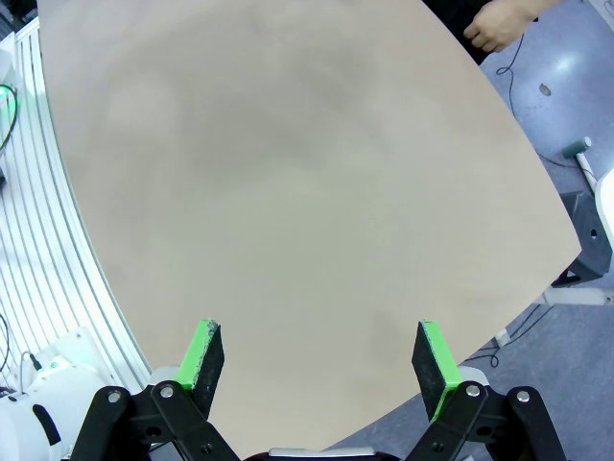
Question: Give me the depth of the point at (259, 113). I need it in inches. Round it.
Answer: 16 in

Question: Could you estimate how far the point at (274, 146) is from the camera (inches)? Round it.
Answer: 16 in

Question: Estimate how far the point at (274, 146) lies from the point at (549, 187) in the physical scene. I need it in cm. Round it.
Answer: 40 cm

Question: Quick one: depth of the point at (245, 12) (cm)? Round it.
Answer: 43 cm

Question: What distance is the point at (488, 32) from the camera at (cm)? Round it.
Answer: 52 cm

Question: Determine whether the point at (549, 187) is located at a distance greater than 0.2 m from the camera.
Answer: Yes

